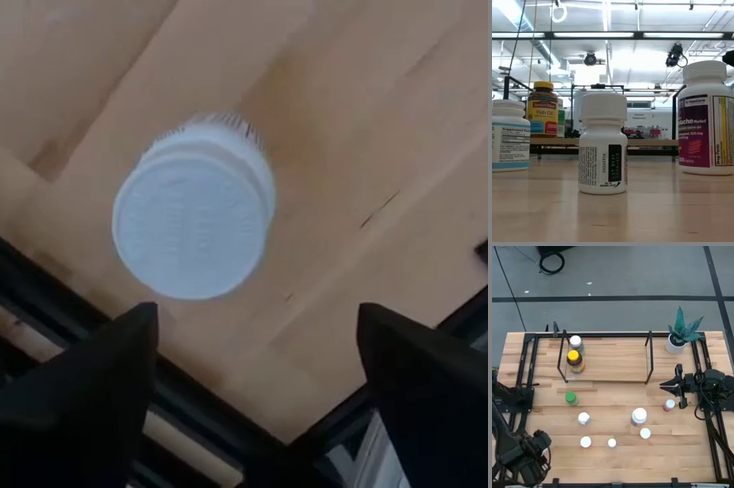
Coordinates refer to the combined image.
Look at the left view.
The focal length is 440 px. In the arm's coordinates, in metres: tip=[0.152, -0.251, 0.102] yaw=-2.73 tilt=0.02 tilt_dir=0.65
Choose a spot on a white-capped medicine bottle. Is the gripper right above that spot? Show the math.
White-capped medicine bottle: at (195, 204)
Spot straight below the gripper: (259, 281)
Error right in the picture ≈ -0.018 m
Error up in the picture ≈ 0.023 m
Picture right, in the arm's axes = (cos(yaw), sin(yaw)) = (cos(-2.73), sin(-2.73)) = (-0.916, -0.400)
Picture up, in the arm's axes = (-sin(yaw), cos(yaw)) = (0.400, -0.916)
Move = error right · picture right + error up · picture up = -0.018 · (-0.916, -0.400) + 0.023 · (0.400, -0.916) = (0.026, -0.014) m
Target = tip + move = (0.152, -0.251) + (0.026, -0.014) = (0.178, -0.265) m
Distance to move = √(0.026² + (-0.014)²) = 0.030 m
Lined up (within 0.02 m)? 0.030 ≥ 0.02, so no
